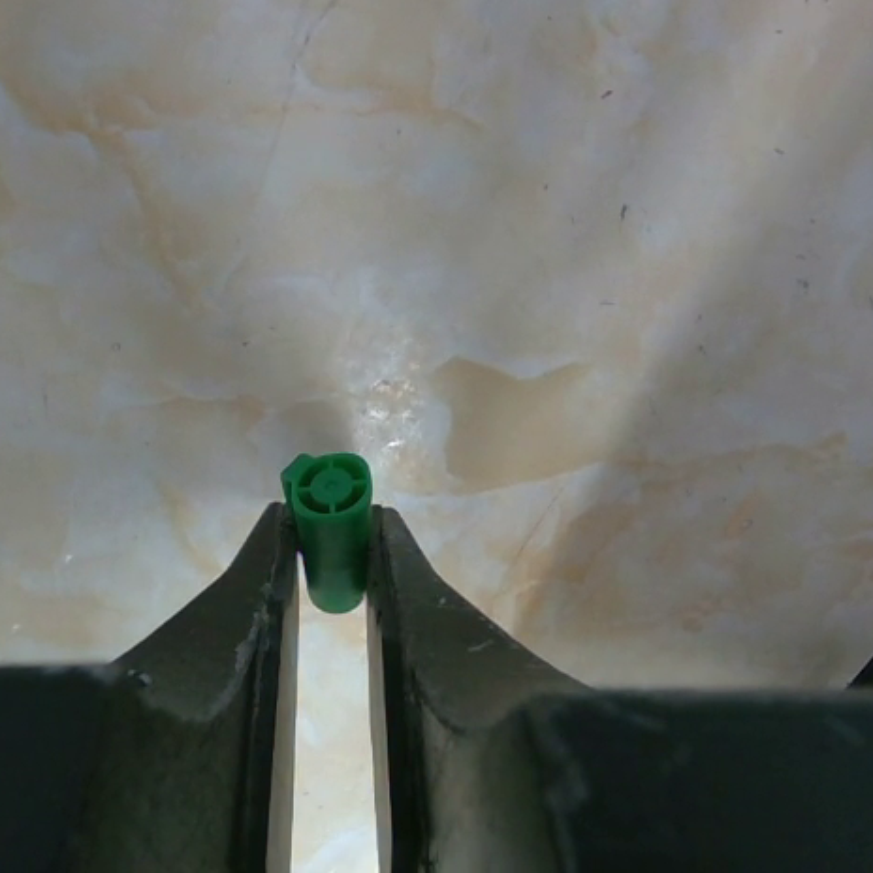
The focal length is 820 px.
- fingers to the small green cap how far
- ~1in
